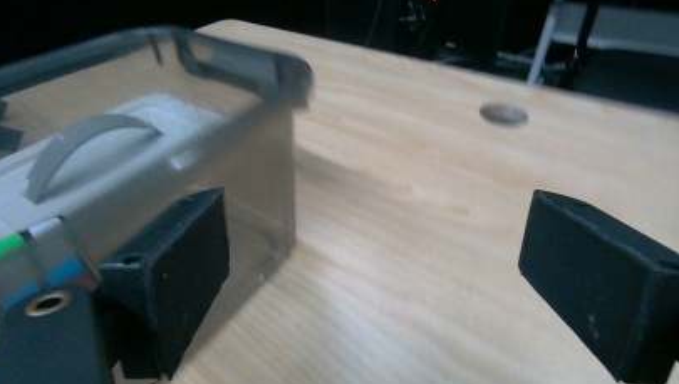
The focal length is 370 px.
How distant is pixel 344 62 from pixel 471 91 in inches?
7.14

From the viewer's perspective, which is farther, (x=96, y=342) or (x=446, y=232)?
(x=446, y=232)

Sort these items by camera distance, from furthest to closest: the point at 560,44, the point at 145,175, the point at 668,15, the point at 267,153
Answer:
the point at 560,44, the point at 668,15, the point at 267,153, the point at 145,175

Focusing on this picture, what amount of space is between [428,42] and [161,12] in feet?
4.46

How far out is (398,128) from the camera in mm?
380

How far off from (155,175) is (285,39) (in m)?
0.52

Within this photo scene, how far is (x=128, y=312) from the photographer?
0.06 m

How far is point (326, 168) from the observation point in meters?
0.33

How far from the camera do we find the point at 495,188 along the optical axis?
11.94 inches

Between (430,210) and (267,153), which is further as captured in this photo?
(430,210)

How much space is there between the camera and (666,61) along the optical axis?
0.91 meters

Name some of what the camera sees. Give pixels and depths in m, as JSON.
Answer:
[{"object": "bin wall", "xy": [235, 160], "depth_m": 0.179}]

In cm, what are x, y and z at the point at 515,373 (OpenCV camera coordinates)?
(9.4, 9.7, 19.4)

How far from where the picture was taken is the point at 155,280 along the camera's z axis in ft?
0.20

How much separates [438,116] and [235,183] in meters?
0.27

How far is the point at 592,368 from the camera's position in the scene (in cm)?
19.4

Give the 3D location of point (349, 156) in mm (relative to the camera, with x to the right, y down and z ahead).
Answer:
(10, -33, 344)

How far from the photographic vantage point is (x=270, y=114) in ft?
0.59
